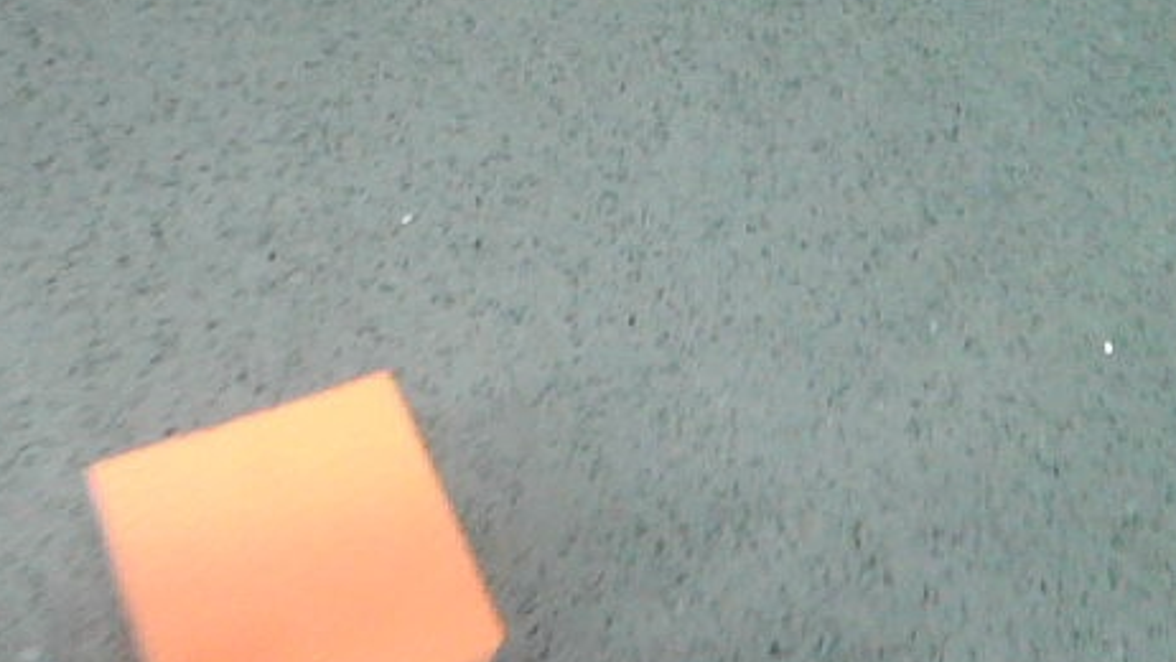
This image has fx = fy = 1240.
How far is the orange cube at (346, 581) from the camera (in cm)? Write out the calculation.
Physical size ≈ 6.1 cm
Opposite edges: (139, 651), (467, 542)
Apparent size = √((467 - 139)² + (651 - 542)²) = 346 px
Distance = focal length · physical size / apparent size = 1240 · 6.1 / 346 = 21.9 cm
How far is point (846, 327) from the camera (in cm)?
33.7
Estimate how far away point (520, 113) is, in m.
0.351
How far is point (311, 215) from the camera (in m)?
0.327
